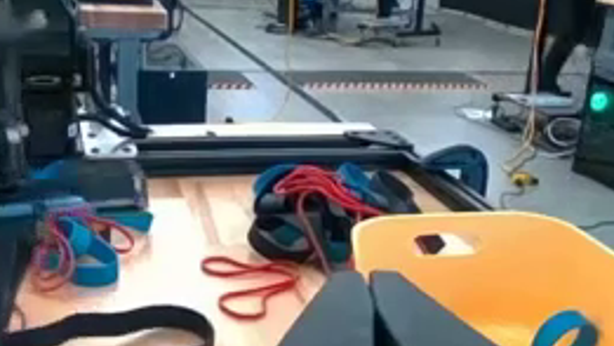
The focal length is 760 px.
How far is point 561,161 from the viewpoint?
3.842 metres

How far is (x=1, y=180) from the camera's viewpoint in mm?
365

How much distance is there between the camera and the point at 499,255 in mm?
487

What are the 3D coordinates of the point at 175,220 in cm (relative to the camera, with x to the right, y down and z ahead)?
(-11.2, 4.0, 64.7)

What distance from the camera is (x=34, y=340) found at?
17.30 inches

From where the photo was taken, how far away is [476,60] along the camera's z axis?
5447 millimetres

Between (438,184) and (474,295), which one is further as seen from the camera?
(438,184)

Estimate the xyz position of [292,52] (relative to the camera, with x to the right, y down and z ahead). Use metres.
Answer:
(-0.100, -0.797, 5.115)

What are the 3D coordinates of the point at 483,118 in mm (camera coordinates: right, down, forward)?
(993, -306, 4375)

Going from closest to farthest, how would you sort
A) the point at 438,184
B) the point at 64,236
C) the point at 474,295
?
the point at 474,295
the point at 64,236
the point at 438,184

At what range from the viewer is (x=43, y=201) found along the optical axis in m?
0.381

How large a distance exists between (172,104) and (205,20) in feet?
9.544

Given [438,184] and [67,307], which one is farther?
[438,184]

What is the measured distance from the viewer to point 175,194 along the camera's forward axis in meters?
0.702

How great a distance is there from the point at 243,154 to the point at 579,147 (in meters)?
3.177

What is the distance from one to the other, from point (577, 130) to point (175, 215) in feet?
12.045

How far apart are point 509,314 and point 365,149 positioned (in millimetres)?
354

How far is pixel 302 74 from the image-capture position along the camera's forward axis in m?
4.698

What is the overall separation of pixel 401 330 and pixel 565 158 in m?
4.017

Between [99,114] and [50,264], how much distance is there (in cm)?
27.2

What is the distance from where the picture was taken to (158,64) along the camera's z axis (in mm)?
2607

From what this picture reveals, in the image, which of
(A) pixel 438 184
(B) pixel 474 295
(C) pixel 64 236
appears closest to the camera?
(B) pixel 474 295
